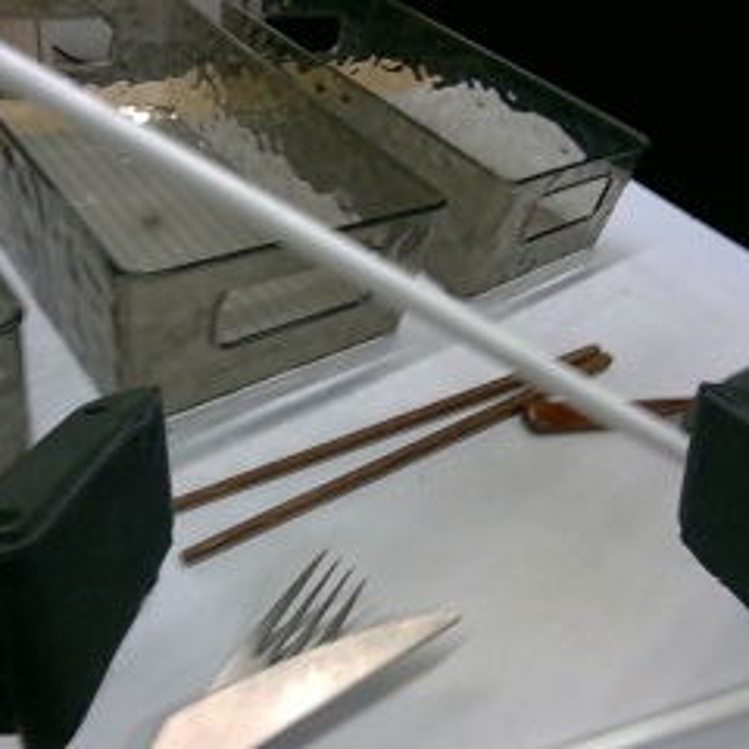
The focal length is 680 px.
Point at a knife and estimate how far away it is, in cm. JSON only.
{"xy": [260, 703], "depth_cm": 19.5}
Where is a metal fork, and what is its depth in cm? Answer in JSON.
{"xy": [279, 638], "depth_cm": 21.9}
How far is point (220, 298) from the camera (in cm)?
24.4
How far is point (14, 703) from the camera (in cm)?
6.7
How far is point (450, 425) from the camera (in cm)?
30.7
